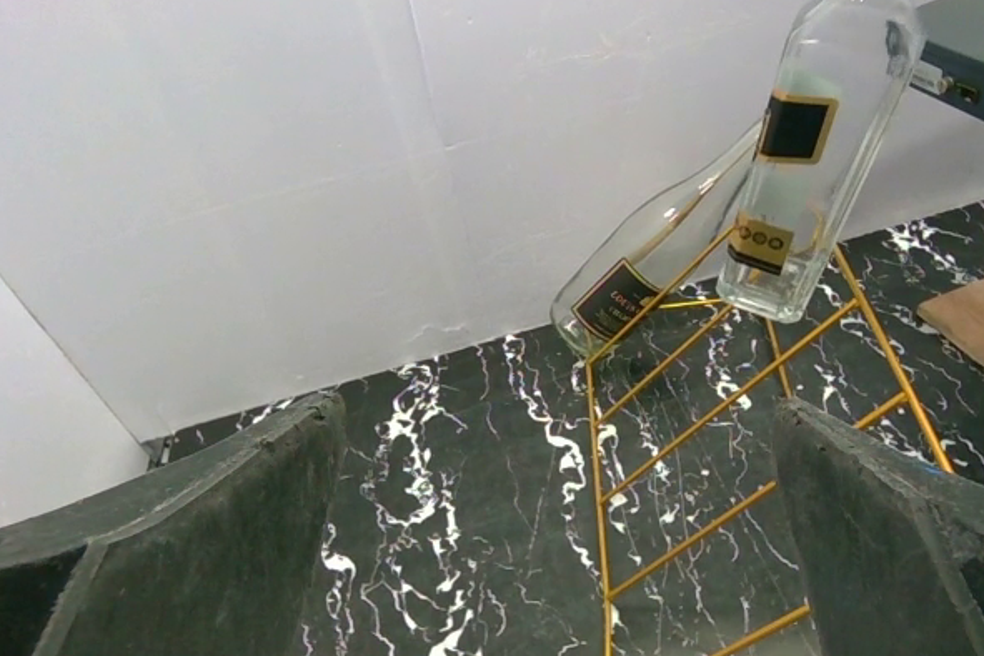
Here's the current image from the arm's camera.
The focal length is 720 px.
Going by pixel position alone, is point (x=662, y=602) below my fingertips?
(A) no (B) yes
B
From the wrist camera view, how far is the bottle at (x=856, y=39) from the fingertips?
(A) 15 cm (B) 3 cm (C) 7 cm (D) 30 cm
D
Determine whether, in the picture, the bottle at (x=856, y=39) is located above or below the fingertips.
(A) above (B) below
A
